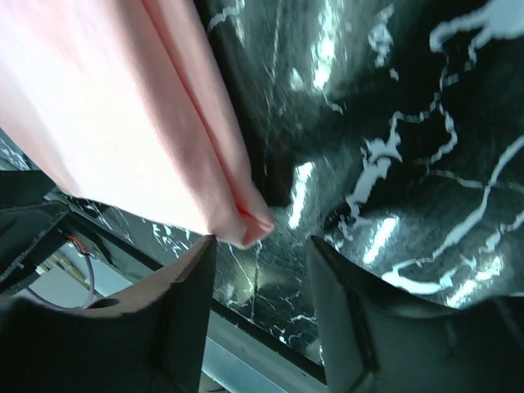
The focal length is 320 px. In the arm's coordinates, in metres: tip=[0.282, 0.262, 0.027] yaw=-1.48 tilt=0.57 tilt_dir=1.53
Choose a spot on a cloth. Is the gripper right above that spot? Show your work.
Cloth: at (115, 102)
Where the gripper would land: (270, 230)
Gap right in the image ≈ -0.059 m
Gap up in the image ≈ 0.059 m
Image right, in the arm's axes = (cos(yaw), sin(yaw)) = (cos(-1.48), sin(-1.48)) = (0.091, -0.996)
Image up, in the arm's axes = (-sin(yaw), cos(yaw)) = (0.996, 0.091)
Move = gap right · image right + gap up · image up = -0.059 · (0.091, -0.996) + 0.059 · (0.996, 0.091) = (0.053, 0.064) m
New position = tip + move = (0.282, 0.262) + (0.053, 0.064) = (0.335, 0.326) m
Distance to move = √(0.053² + 0.064²) = 0.083 m
Lined up (within 0.02 m)? 0.083 ≥ 0.02, so no
